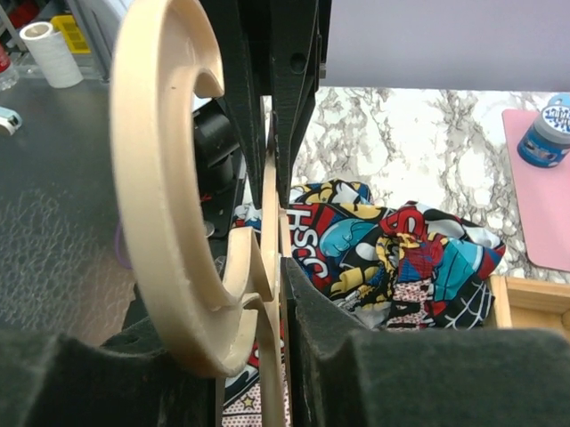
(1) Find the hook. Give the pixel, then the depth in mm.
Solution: [158, 178], 47 millimetres
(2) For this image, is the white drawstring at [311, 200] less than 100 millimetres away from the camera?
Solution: I can't answer that: there isn't a white drawstring in the photo.
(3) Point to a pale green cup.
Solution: This photo doesn't show any pale green cup.
